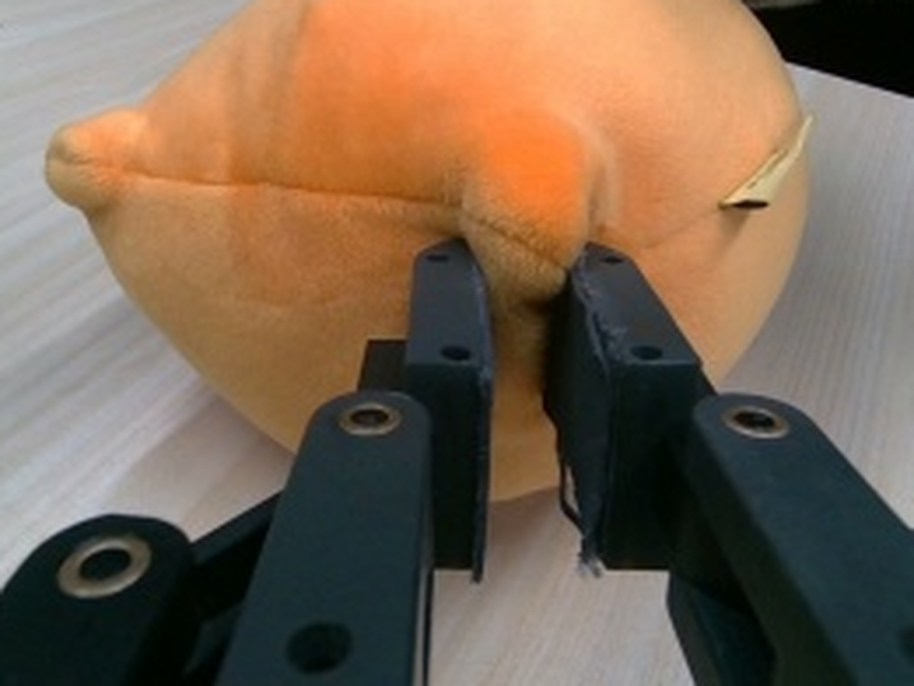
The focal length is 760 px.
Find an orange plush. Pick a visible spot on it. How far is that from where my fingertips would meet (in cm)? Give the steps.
Where the fingertips would meet: pixel (516, 316), depth ≈ 11.4 cm
Orange plush: pixel (495, 82), depth ≈ 12.3 cm
Ahead = object depth - fingertip depth = 12.3 - 11.4 = 0.9 cm
Right of the fingertips ≈ -0.3 cm
Down from the fingertips ≈ -3.7 cm
Straight-line distance = √(ahead² + right² + down²) = √(0.9² + (-0.3)² + (-3.7)²) = 3.8 cm
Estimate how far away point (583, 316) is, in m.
0.09
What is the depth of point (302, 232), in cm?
11.5
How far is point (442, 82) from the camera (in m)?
0.12
